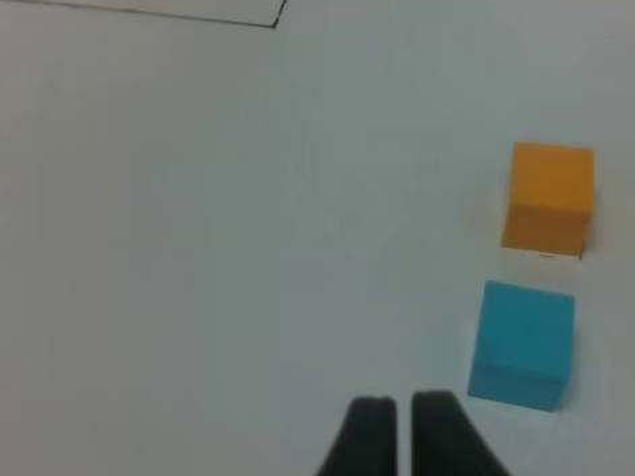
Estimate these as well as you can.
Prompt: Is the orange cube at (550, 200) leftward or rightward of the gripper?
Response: right

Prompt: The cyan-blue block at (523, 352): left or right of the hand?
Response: right

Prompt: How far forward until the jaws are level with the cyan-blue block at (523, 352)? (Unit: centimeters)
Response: 20.4

